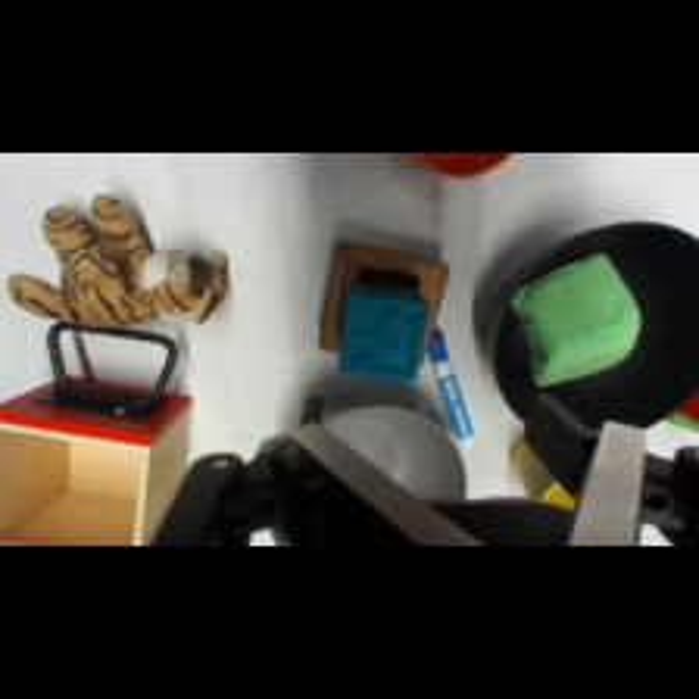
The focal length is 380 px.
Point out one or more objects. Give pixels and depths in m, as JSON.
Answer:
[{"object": "toy tiger", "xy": [117, 269], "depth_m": 0.265}, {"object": "blue cube", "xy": [382, 329], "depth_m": 0.254}, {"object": "wooden block", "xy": [432, 282], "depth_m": 0.292}, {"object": "blue pen", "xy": [450, 385], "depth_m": 0.345}, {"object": "green block", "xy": [575, 322], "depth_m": 0.300}, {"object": "black bowl", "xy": [507, 304], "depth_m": 0.275}]

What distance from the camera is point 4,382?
35.3cm

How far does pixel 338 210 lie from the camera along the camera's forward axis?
309 mm

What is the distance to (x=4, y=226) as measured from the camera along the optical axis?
309 millimetres

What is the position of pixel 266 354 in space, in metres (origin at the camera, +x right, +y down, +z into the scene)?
(-0.078, 0.000, 0.350)

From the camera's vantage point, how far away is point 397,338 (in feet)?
0.839

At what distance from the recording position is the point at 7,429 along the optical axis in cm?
27.2

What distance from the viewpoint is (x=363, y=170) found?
300mm

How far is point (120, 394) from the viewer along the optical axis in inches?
12.38

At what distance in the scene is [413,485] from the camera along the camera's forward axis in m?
0.381

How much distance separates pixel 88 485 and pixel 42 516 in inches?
1.87

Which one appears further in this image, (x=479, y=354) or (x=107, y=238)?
(x=479, y=354)

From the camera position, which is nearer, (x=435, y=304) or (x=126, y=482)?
(x=435, y=304)

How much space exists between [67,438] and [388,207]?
11.88 inches

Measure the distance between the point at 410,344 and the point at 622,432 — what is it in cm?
16.0

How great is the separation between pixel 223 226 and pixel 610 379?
366 millimetres

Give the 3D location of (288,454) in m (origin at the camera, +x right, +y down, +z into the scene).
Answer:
(-0.017, 0.028, 0.104)

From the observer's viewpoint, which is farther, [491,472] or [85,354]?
[491,472]
